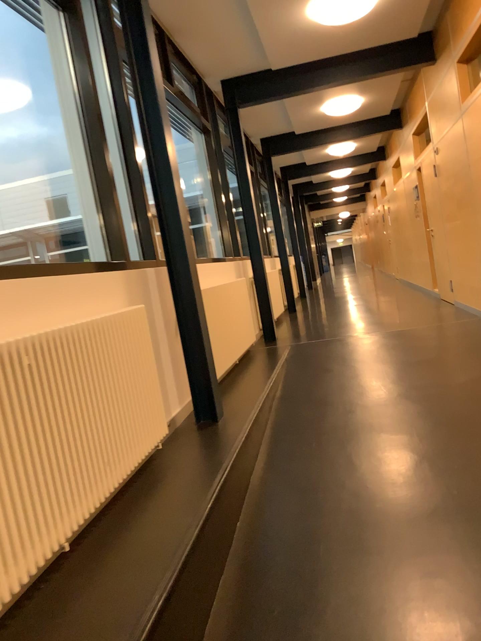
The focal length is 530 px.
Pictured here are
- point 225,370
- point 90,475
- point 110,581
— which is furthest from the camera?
point 225,370

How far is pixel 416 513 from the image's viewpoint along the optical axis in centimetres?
240

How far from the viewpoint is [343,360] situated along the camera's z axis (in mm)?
4949

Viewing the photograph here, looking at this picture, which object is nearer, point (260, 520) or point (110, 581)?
point (110, 581)

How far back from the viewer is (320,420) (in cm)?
368

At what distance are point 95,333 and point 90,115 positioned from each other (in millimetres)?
1513

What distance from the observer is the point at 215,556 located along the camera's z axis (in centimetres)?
213

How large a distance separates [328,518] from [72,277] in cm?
163

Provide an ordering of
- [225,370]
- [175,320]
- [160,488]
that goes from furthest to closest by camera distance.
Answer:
[225,370] → [175,320] → [160,488]

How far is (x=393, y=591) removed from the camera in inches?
77.2

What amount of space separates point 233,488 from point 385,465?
2.78ft

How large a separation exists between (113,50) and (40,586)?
311cm

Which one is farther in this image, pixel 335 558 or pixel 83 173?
pixel 83 173

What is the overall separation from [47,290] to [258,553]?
1.46 metres

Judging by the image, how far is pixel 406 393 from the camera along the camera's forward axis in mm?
3879

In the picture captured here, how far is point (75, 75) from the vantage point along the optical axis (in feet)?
9.98

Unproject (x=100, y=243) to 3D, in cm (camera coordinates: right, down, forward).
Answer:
(-85, -43, 324)

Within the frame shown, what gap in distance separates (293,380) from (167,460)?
2008 millimetres

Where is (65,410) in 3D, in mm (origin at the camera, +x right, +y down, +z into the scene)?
(-658, 367, 2008)

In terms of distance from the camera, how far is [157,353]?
3.40 metres

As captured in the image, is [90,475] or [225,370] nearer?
[90,475]

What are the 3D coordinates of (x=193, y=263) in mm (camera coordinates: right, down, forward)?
(-306, -334, 3506)

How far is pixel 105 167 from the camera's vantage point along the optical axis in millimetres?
3266
